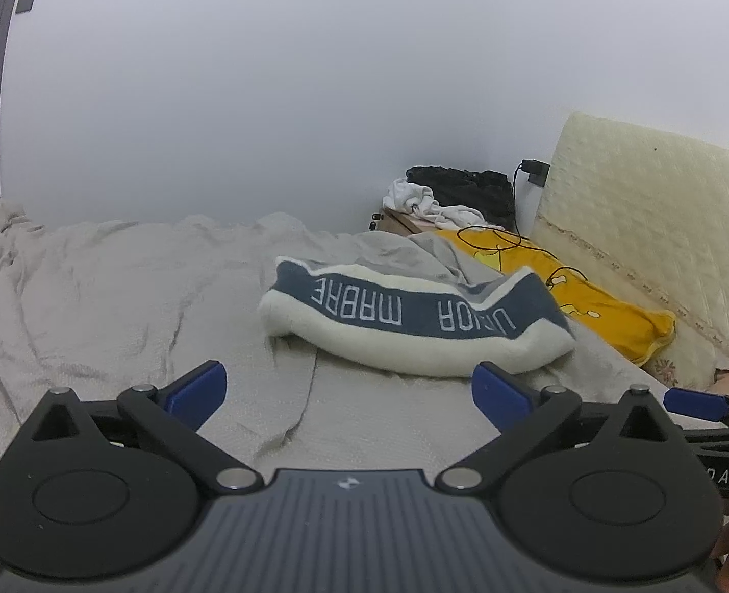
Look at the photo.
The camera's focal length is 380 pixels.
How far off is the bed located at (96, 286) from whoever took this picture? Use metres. 0.552 metres
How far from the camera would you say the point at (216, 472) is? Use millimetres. 62 millimetres
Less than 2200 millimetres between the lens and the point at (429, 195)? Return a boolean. True
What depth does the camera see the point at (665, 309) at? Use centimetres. 66.5 centimetres
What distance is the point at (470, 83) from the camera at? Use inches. 50.0 inches
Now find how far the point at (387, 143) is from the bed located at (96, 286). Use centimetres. 109.3 centimetres
